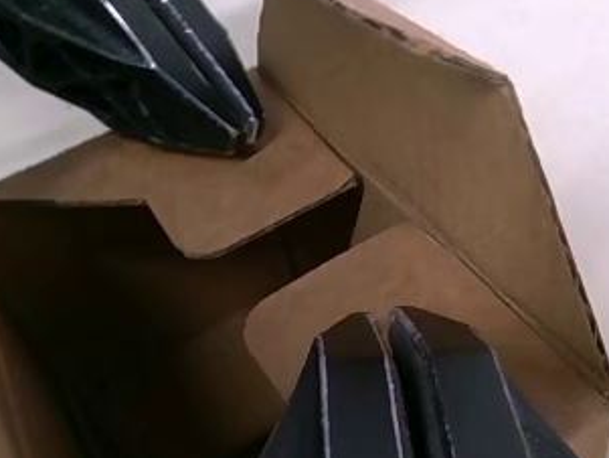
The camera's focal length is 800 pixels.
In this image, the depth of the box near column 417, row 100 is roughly 11.5 centimetres.
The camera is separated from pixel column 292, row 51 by 14.8 centimetres.
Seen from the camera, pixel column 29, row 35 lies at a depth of 14.4 centimetres.
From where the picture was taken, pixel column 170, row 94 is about 14.0 centimetres away.
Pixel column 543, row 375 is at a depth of 10.5 centimetres.
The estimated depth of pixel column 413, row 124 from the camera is 11.9 centimetres.
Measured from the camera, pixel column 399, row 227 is 12.6 centimetres away.
